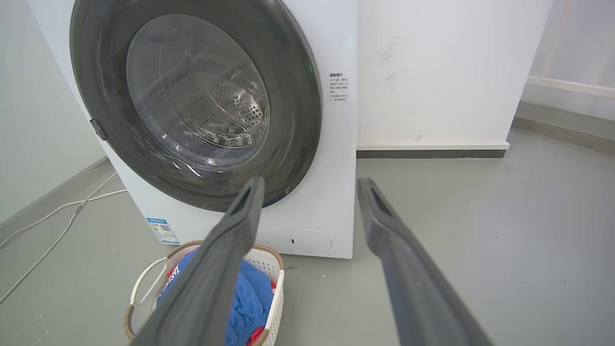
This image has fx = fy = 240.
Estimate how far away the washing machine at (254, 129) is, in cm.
49.5
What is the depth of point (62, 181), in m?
1.093
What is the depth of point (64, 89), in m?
1.045
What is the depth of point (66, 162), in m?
1.104
